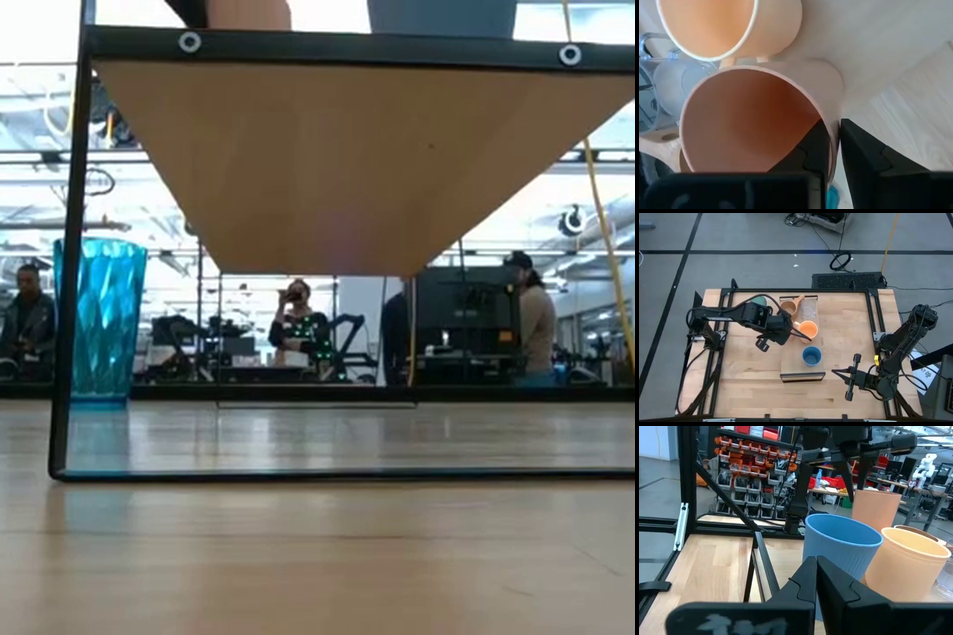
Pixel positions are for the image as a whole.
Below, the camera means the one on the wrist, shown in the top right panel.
Relative to the camera, the upright orange handled mug @ (754, 118) sits at a depth of 0.160 m.
Relative to my fingers, the upright orange handled mug @ (754, 118) is on my left.
